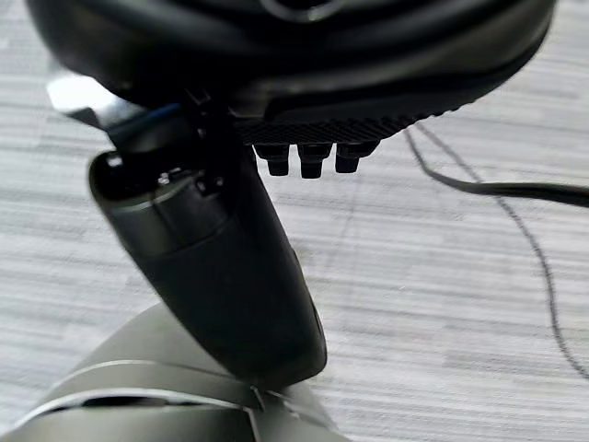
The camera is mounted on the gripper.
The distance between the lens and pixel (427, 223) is 68cm.
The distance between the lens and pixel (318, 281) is 66cm.
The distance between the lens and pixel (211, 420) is 8cm.
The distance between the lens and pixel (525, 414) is 61cm.
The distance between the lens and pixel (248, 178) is 6cm.
